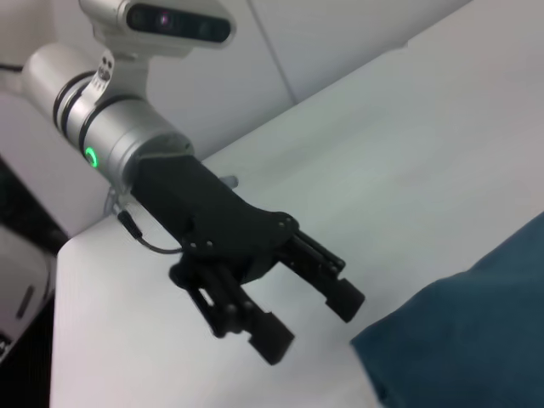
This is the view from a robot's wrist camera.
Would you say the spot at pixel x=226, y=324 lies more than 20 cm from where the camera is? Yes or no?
Yes
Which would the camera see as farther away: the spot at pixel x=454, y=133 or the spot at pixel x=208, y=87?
The spot at pixel x=208, y=87
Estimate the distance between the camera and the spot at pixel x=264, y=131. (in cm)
~72.5 cm
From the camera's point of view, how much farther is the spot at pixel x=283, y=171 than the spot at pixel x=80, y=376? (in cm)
~14.1 cm
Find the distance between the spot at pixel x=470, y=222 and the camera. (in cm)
~40.6 cm
